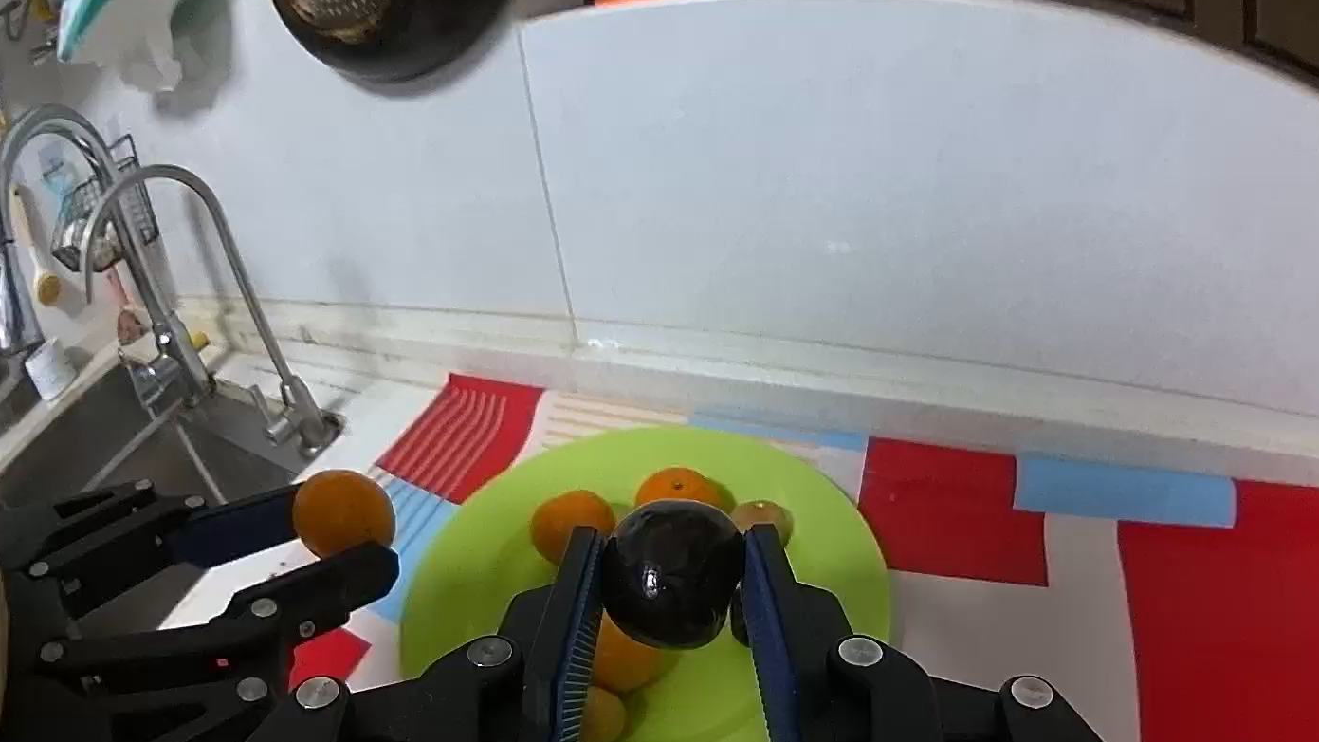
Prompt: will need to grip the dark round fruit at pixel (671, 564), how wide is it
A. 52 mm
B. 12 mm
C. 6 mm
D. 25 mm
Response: D

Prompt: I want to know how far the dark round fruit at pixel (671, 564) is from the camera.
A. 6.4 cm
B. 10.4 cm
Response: B

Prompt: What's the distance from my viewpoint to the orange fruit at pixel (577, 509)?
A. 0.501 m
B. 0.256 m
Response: B

